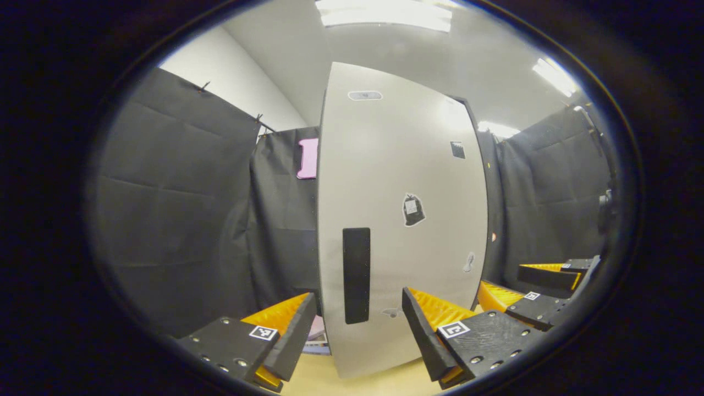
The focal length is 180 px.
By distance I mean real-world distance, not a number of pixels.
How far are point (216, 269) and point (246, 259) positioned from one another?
236 mm

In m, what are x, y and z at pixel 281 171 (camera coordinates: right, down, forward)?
(-0.469, -0.225, 1.110)

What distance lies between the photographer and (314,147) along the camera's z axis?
115.6cm

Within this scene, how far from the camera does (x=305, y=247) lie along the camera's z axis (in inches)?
38.41

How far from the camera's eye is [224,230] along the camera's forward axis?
0.828 m

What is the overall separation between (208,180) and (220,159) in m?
0.176

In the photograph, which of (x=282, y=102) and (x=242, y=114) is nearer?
(x=242, y=114)

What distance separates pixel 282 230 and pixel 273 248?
5.66 inches

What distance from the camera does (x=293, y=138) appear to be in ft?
3.899

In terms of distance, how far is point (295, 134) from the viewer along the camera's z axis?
119.8 centimetres

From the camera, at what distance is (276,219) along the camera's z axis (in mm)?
1013

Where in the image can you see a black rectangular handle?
(356, 275)

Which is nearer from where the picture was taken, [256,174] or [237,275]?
[237,275]

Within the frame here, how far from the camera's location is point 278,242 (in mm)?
980

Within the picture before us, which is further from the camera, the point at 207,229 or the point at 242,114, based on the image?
the point at 242,114

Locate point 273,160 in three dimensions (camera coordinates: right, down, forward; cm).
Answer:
(-55.5, -32.5, 113.3)

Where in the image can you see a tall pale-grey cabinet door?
(401, 220)

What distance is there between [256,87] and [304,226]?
1829mm

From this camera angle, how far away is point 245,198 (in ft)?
3.304
